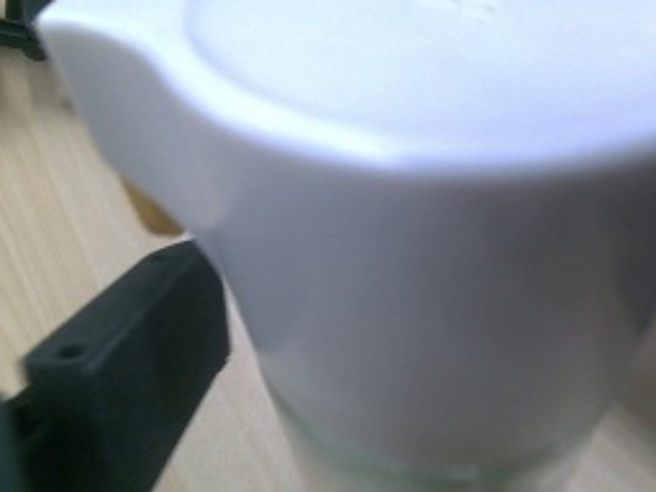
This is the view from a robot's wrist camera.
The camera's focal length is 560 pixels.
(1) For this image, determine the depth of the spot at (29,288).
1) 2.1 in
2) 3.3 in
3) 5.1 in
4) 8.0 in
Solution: 4
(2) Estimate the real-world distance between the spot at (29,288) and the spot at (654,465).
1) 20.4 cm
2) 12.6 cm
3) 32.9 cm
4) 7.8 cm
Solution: 1
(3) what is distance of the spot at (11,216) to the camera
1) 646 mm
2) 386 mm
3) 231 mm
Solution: 3
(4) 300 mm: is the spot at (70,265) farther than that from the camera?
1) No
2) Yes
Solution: 1
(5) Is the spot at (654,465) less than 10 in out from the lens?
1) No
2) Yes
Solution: 2
